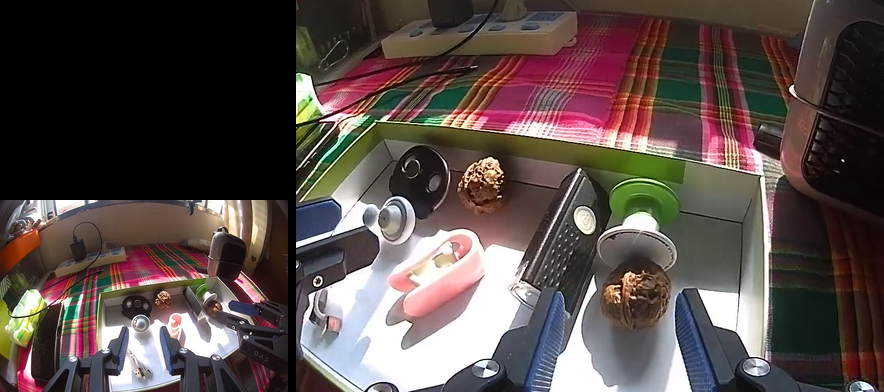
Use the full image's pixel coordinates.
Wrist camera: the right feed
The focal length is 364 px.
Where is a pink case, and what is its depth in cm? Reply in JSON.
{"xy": [439, 269], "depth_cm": 15.2}
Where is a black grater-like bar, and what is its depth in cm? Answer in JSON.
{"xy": [563, 240], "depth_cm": 15.0}
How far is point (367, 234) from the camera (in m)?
0.130
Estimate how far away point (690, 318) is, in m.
0.101
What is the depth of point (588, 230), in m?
0.162
